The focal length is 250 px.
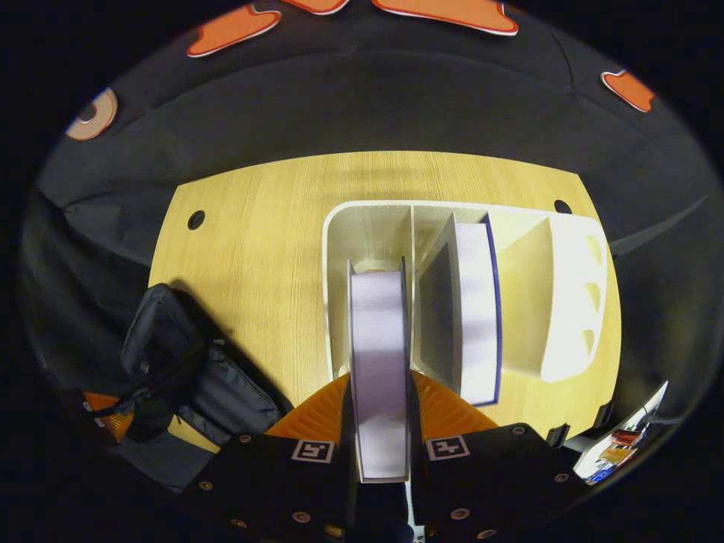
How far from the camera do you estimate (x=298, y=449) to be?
6.1 centimetres

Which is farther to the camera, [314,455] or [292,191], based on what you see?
[292,191]

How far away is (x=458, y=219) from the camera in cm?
24.3

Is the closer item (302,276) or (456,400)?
(456,400)

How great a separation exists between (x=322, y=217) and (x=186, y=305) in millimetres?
325

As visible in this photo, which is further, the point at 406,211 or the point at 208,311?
the point at 208,311

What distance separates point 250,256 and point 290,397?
0.298 metres

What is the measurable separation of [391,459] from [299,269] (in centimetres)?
35.7

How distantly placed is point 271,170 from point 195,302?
361 mm

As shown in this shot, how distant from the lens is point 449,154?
449mm

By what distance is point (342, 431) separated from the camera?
8.1 cm

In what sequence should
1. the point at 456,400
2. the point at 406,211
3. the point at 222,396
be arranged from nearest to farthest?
the point at 456,400 < the point at 406,211 < the point at 222,396

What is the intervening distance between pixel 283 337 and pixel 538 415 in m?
0.513

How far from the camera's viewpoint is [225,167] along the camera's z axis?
0.462 m

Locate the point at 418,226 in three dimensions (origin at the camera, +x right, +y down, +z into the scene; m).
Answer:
(0.063, -0.058, 0.265)

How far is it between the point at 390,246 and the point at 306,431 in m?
0.285

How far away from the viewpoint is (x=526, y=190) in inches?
16.36

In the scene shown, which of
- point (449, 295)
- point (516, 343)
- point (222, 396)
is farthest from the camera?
point (222, 396)

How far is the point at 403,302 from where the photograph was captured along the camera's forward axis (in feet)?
0.462

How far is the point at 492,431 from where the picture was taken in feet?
0.202

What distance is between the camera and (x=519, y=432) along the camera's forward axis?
55 millimetres

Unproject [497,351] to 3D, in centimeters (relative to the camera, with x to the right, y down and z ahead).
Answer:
(9.6, 6.5, 14.6)

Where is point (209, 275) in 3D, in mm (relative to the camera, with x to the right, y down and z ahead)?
(-312, 7, 427)
